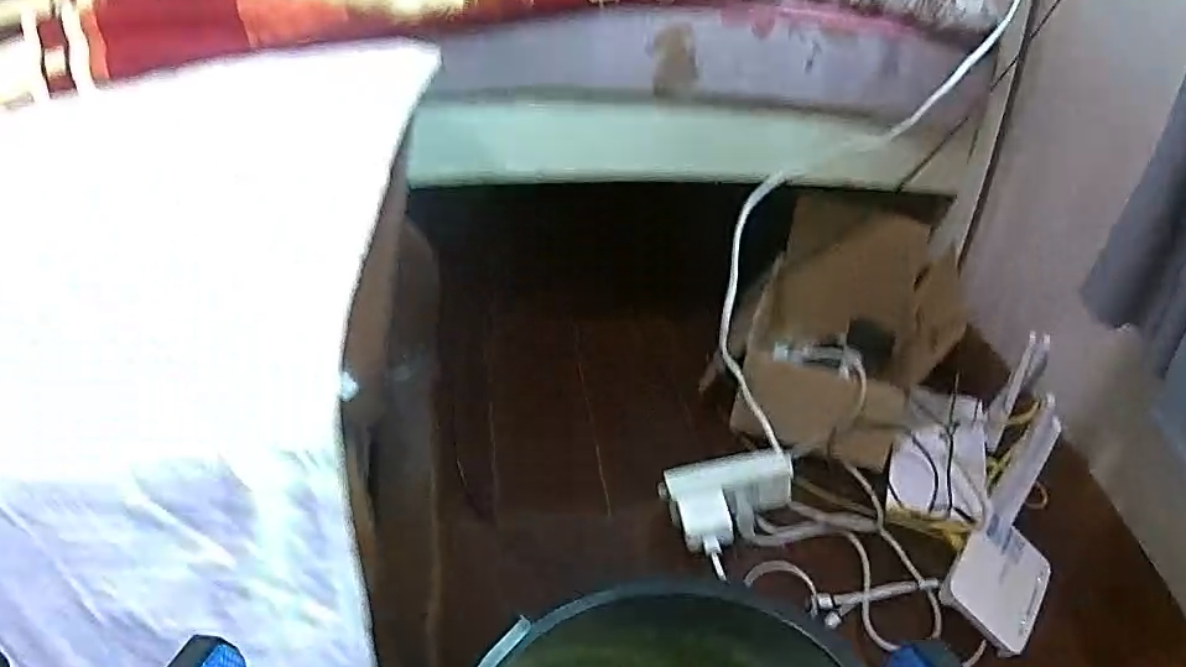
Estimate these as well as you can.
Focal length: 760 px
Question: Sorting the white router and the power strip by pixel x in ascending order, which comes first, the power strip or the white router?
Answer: The power strip

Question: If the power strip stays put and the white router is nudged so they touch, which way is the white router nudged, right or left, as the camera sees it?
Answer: Left

